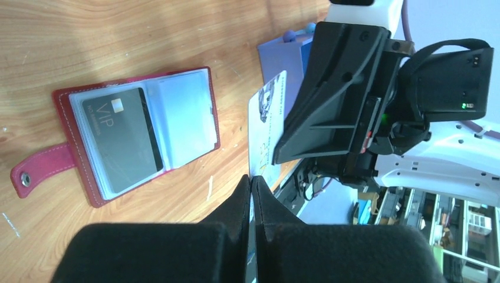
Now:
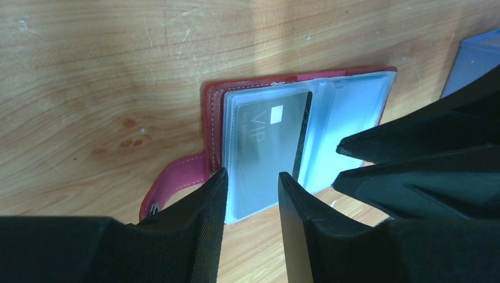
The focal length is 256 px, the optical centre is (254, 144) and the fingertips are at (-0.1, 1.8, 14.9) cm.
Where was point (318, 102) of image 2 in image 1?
[151, 95]
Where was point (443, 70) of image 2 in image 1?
[254, 66]
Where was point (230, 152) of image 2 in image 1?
[88, 137]
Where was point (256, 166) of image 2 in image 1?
[115, 145]
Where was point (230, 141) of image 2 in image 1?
[84, 128]
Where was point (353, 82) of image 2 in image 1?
[173, 78]
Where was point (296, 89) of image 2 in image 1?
[127, 87]
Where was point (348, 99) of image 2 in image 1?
[174, 90]
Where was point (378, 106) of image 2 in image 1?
[205, 93]
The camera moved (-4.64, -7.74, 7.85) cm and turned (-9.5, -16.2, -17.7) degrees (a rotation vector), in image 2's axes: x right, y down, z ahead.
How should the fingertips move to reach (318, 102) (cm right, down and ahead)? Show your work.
Match in image 1: (151, 95)
Lens distortion: small
Corrected for the turn = (151, 95) rotated by (9.5, 16.2, 17.7) degrees = (250, 36)
Shift in x = 250 - 318 = -68 px
Pixels from centre = 250 - 254 = -4 px
Depth = (focal length · move right - pixels from centre · move ahead) / shift = (256 · (-4.64) - (-4) · 7.85) / (-68) = (-1187.84 - (-31.4)) / (-68) = -1156.44 / (-68) = 17.0 cm
Right of the camera = (x - centre x) · depth / focal length = (318 - 254) · 17.0 / 256 = 4.2 cm
Down from the camera = (y - centre y) · depth / focal length = (102 - 144) · 17.0 / 256 = -2.8 cm
Offset = (right, down, depth) - fingertips = (4.2, -2.8, 17.0) - (-0.1, 1.8, 14.9) = (4.3, -4.6, 2.1) cm
Between the fingers? no
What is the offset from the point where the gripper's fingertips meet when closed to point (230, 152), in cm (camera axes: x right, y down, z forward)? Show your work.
Match in image 1: (88, 137)
Lens distortion: small
Corrected for the turn = (88, 137) rotated by (9.5, 16.2, 17.7) degrees = (187, 62)
Shift in y = 62 - 152 = -90 px
Pixels from centre = 62 - 144 = -82 px
Depth = (focal length · move down - pixels from centre · move ahead) / shift = (256 · (-7.74) - (-82) · 7.85) / (-90) = (-1981.44 - (-643.7)) / (-90) = -1337.74 / (-90) = 14.9 cm
Right of the camera = (x - centre x) · depth / focal length = (230 - 254) · 14.9 / 256 = -1.4 cm
Down from the camera = (y - centre y) · depth / focal length = (152 - 144) · 14.9 / 256 = 0.5 cm
Offset = (right, down, depth) - fingertips = (-1.4, 0.5, 14.9) - (-0.1, 1.8, 14.9) = (-1.3, -1.3, 0.0) cm
Between the fingers? maybe
